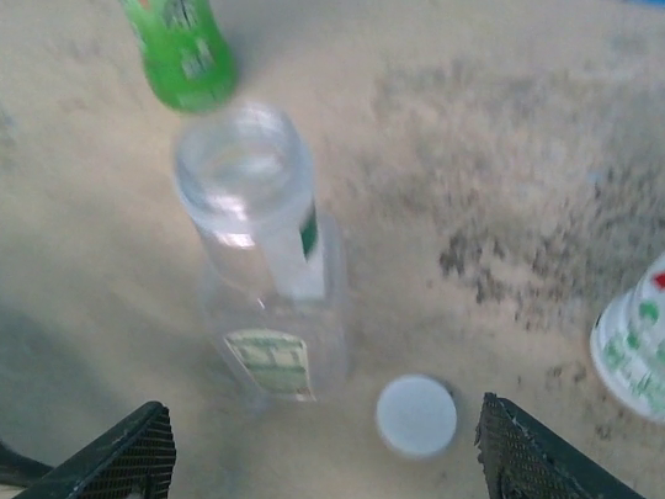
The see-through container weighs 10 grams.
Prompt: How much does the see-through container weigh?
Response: 10 grams

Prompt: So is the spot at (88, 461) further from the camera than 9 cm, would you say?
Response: nope

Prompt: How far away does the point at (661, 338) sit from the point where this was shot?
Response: 19.7 cm

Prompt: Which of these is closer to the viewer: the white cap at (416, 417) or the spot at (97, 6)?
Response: the white cap at (416, 417)

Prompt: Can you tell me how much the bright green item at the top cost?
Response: No, I can't tell its price.

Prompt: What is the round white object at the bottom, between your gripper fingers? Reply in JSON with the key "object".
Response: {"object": "white cap"}

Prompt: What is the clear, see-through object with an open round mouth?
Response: A clear bottle

